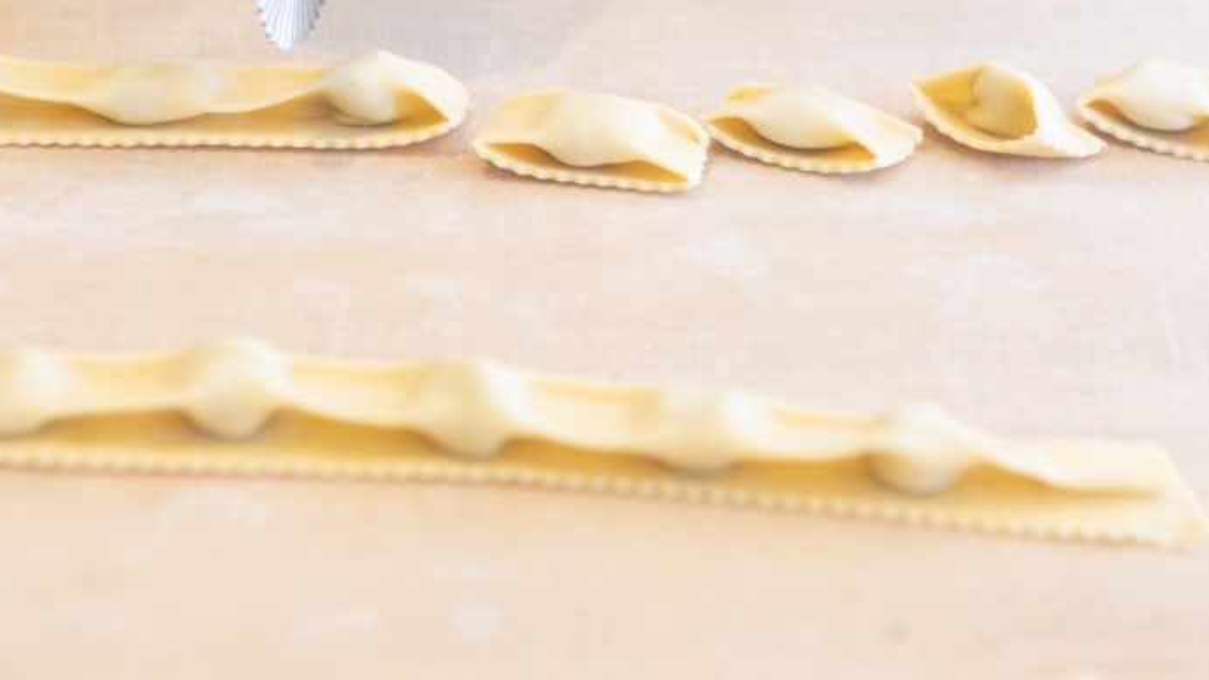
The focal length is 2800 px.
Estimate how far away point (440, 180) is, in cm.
67.5
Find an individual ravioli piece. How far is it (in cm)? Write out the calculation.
Position in the image: (594, 141)
Endpoints: (480, 130), (705, 153)
Size in pixels = sqrt((705 - 480)**2 + (153 - 130)**2) = 226 px
True size ~ 5.5 cm
Distance from the camera = focal length * true size / size in pixels = 2800 * 5.5 / 226 = 68.1 cm
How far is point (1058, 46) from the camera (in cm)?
74.9
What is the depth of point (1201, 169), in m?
0.690
